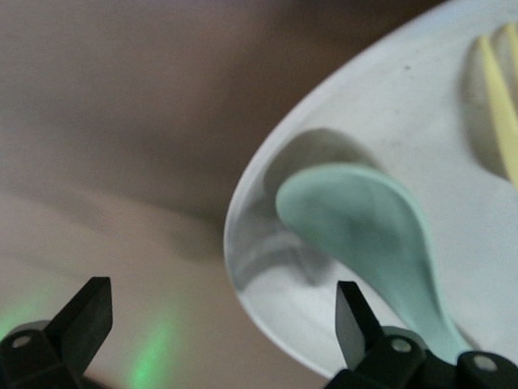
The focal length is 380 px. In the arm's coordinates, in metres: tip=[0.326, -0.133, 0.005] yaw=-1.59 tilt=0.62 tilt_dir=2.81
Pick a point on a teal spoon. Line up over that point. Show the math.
Teal spoon: at (348, 209)
Where the gripper would land: (234, 267)
Offset right in the picture ~ 0.043 m
Offset up in the picture ~ 0.063 m
Picture right, in the arm's axes = (cos(yaw), sin(yaw)) = (cos(-1.59), sin(-1.59)) = (-0.019, -1.000)
Picture up, in the arm's axes = (-sin(yaw), cos(yaw)) = (1.000, -0.019)
Move = offset right * picture right + offset up * picture up = 0.043 * (-0.019, -1.000) + 0.063 * (1.000, -0.019) = (0.062, -0.044) m
Target = tip + move = (0.326, -0.133) + (0.062, -0.044) = (0.388, -0.177) m
Distance to move = sqrt(0.062**2 + (-0.044)**2) = 0.076 m
Lined up already (within 0.02 m)? 0.076 >= 0.02, so no
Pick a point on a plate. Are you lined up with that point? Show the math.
Plate: at (403, 109)
Where the gripper would land: (234, 267)
Offset right in the picture ~ 0.054 m
Offset up in the picture ~ 0.094 m
Picture right, in the arm's axes = (cos(yaw), sin(yaw)) = (cos(-1.59), sin(-1.59)) = (-0.019, -1.000)
Picture up, in the arm's axes = (-sin(yaw), cos(yaw)) = (1.000, -0.019)
Move = offset right * picture right + offset up * picture up = 0.054 * (-0.019, -1.000) + 0.094 * (1.000, -0.019) = (0.093, -0.056) m
Target = tip + move = (0.326, -0.133) + (0.093, -0.056) = (0.419, -0.189) m
Distance to move = sqrt(0.093**2 + (-0.056)**2) = 0.109 m
Lined up (within 0.02 m)? 0.109 >= 0.02, so no
